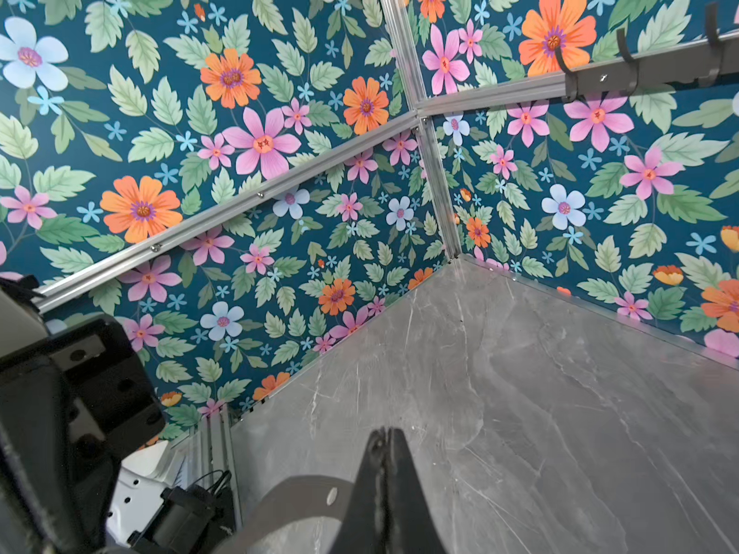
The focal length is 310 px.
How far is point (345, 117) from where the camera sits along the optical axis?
71.2 cm

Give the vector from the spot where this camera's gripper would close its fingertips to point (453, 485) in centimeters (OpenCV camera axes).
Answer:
(11.8, 23.5, 35.7)

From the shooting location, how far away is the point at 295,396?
71.2 centimetres

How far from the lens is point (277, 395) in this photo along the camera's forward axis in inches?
28.92

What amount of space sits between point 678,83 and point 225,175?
0.732m

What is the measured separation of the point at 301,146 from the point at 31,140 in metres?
0.426

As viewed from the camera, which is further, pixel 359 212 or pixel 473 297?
pixel 359 212

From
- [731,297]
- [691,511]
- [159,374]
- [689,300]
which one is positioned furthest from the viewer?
[159,374]

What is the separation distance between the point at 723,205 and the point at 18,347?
67.1 cm

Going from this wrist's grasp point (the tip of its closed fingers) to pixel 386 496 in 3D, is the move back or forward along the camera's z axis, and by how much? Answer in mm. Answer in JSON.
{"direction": "back", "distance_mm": 25}

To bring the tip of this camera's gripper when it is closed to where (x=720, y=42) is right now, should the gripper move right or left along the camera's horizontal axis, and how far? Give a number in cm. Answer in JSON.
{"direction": "right", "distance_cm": 35.7}

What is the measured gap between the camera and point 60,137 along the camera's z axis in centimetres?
52.4

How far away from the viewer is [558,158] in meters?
0.539

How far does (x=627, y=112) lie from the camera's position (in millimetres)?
418

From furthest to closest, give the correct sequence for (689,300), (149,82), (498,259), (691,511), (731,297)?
(498,259) → (149,82) → (689,300) → (731,297) → (691,511)

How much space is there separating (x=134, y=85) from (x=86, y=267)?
31.3 centimetres

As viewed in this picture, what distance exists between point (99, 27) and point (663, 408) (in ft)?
3.299

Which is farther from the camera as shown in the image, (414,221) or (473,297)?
(414,221)

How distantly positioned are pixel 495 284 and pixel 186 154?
2.342 ft

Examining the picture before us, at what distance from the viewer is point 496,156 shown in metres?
0.653

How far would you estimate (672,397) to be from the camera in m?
0.426

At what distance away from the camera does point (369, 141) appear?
73.6 cm

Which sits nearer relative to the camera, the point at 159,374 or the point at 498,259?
the point at 159,374

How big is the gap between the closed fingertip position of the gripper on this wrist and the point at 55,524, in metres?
0.109

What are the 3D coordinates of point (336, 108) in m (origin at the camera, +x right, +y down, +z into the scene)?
(-0.071, -0.358, 0.698)

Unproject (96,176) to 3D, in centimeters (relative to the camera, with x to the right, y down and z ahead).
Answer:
(-46.8, -16.4, 55.7)

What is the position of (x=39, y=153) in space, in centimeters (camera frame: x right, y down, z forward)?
(-52.2, -18.5, 51.9)
